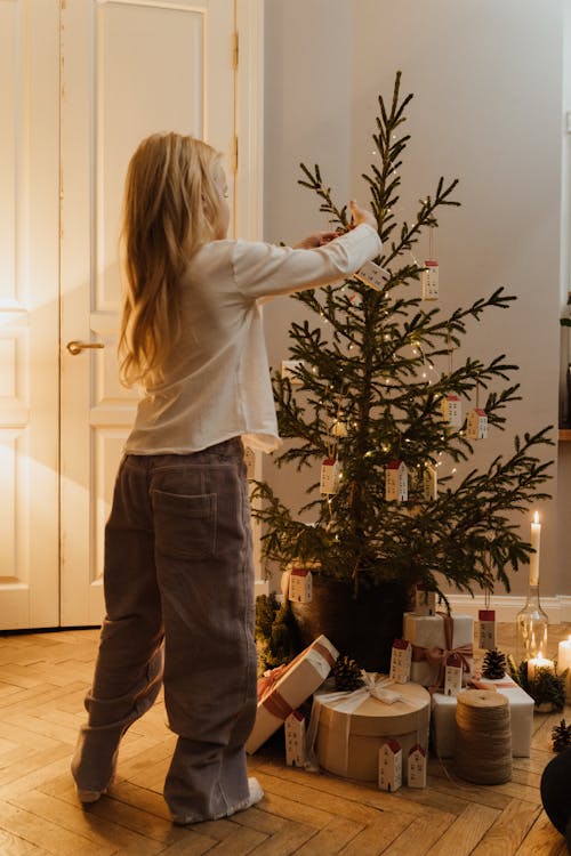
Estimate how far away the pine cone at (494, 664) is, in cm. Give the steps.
Endpoints: (494, 649), (494, 681)
Real size ≈ 8.9 cm
Size in the image = 681 - 649 = 32 px
Focal length ≈ 880 px
Distance = focal length * real size / size in the image = 880 * 8.9 / 32 = 244.8 cm
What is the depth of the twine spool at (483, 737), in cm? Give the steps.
Endpoints: (483, 689), (483, 785)
Real size ≈ 23.2 cm
Size in the image = 785 - 689 = 96 px
Distance = focal length * real size / size in the image = 880 * 23.2 / 96 = 212.7 cm
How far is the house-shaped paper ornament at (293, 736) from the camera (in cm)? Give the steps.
Endpoints: (295, 711), (295, 768)
Real size ≈ 14.1 cm
Size in the image = 768 - 711 = 57 px
Distance = focal length * real size / size in the image = 880 * 14.1 / 57 = 217.7 cm
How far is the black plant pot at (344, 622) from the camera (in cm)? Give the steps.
Endpoints: (291, 607), (409, 607)
Real size ≈ 31.6 cm
Size in the image = 409 - 291 = 118 px
Distance = focal length * real size / size in the image = 880 * 31.6 / 118 = 235.7 cm
